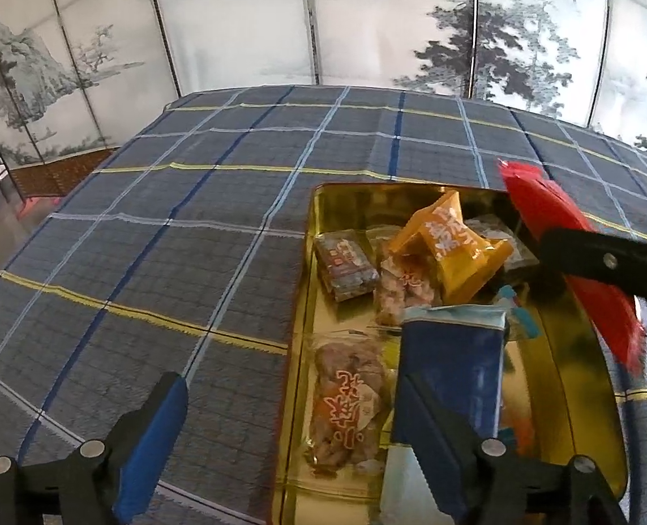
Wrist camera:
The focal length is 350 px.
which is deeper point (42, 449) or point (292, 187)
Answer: point (292, 187)
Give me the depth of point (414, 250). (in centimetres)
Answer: 23.4
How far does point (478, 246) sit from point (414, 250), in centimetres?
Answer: 4.5
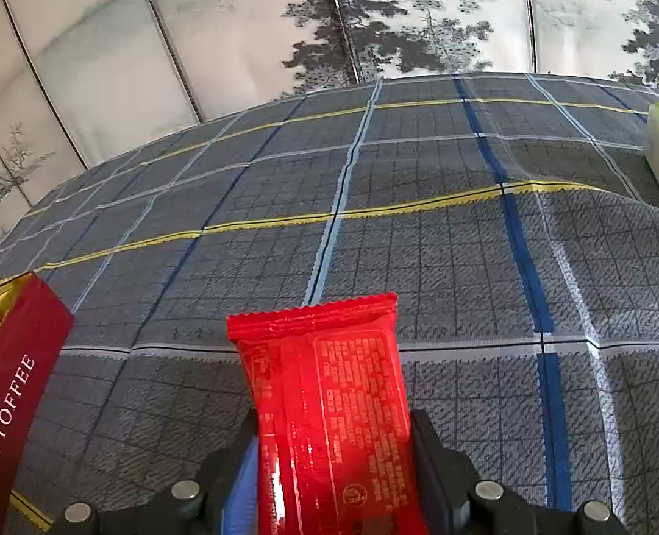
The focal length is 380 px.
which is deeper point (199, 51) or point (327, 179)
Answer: point (199, 51)
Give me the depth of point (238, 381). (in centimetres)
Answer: 15.6
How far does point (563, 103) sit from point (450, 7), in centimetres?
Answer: 62.8
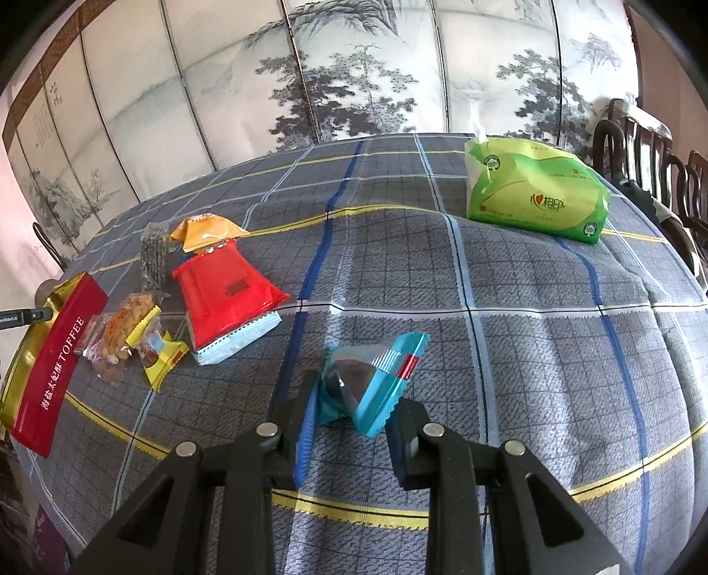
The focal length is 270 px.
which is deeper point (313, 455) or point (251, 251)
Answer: point (251, 251)
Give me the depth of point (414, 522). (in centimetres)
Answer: 8.1
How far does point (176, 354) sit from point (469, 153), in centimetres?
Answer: 28.3
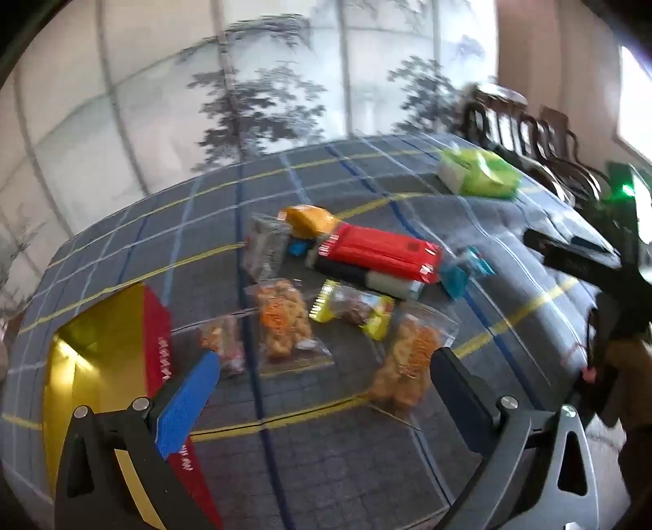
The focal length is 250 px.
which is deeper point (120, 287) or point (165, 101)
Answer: point (165, 101)
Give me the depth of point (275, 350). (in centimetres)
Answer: 18.5
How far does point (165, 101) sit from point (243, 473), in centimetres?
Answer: 109.8
